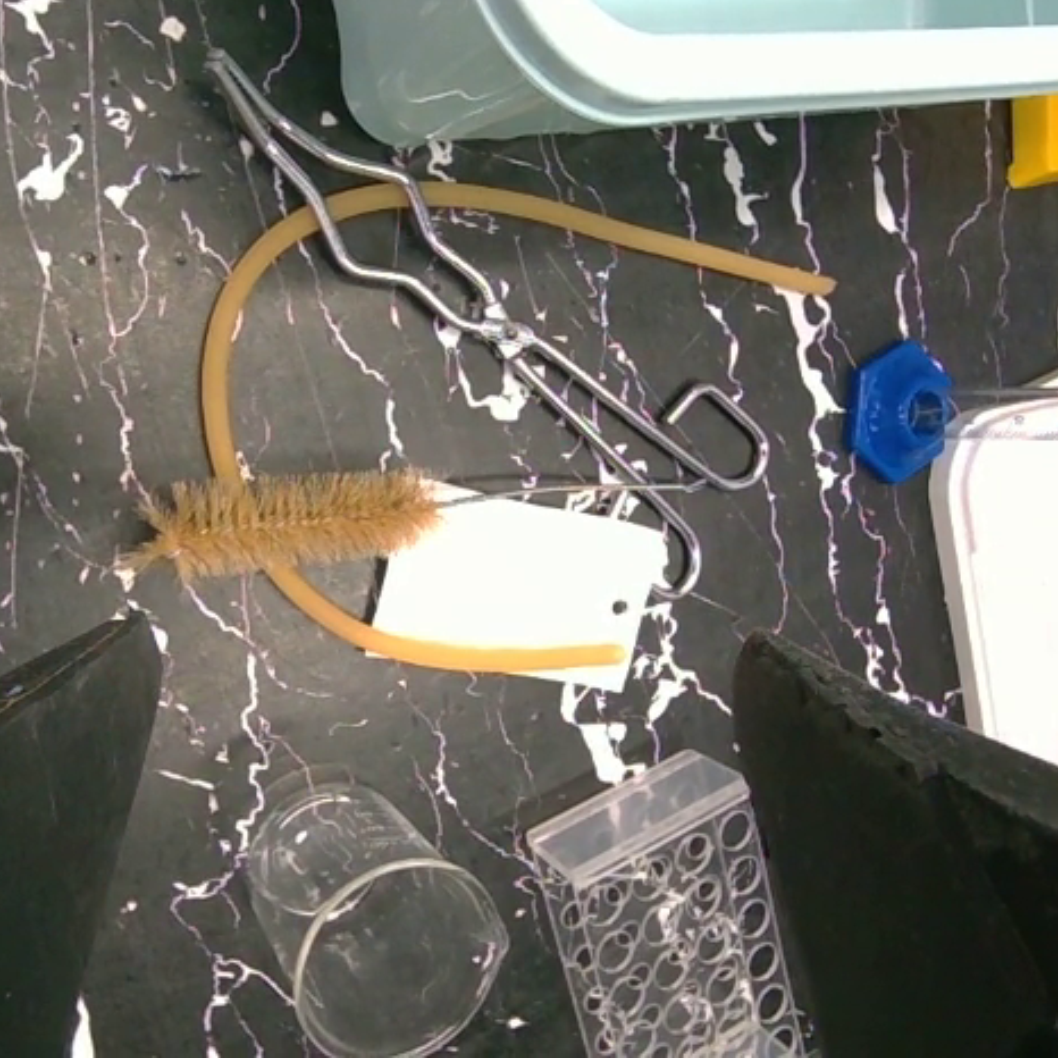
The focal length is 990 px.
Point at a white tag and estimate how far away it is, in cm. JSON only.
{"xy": [527, 575], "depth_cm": 33.0}
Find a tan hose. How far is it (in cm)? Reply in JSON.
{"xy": [459, 196], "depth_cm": 30.8}
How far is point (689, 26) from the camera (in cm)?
33.5
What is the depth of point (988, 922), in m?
0.078
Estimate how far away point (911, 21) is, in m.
0.372
